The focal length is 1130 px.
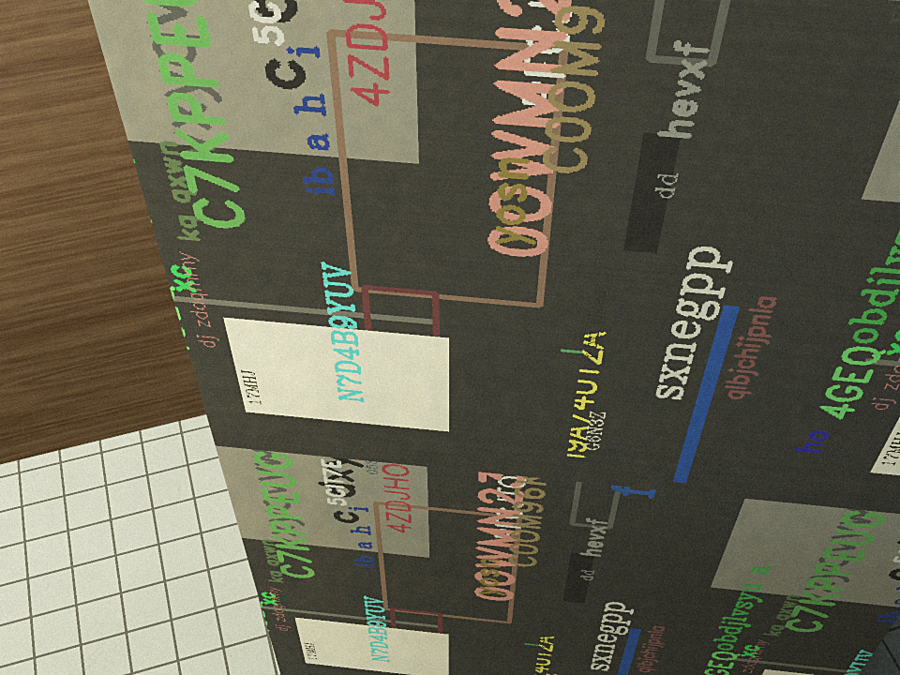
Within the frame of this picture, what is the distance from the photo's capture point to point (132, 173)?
56.5 cm

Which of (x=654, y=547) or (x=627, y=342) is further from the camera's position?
(x=654, y=547)

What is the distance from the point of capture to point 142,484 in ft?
1.59

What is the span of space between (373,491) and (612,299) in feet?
0.35

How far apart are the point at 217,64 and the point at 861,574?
9.02 inches

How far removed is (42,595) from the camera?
0.45m

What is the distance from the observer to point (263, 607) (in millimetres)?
385

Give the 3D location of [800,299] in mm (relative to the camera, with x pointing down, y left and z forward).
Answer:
(-8, -74, 238)

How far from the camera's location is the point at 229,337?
27.1 centimetres

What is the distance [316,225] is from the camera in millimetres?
238

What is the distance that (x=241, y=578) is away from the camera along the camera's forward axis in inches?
18.01

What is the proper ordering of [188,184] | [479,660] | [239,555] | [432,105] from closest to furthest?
[432,105], [188,184], [479,660], [239,555]

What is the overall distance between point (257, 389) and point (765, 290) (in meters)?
0.13

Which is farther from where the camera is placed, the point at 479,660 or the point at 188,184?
the point at 479,660

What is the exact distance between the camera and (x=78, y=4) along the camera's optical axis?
48.8cm

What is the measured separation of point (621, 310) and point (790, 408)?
52mm

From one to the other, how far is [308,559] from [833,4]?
23.6 centimetres

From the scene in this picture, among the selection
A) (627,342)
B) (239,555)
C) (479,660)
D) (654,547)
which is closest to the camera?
(627,342)

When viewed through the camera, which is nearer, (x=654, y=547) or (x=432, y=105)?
(x=432, y=105)

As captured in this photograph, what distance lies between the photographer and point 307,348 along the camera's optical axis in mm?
271

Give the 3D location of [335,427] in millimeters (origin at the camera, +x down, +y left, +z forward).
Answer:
(24, 30, 296)

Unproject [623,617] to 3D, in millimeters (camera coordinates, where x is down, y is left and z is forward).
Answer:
(89, -55, 360)

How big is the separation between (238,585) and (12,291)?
0.24m
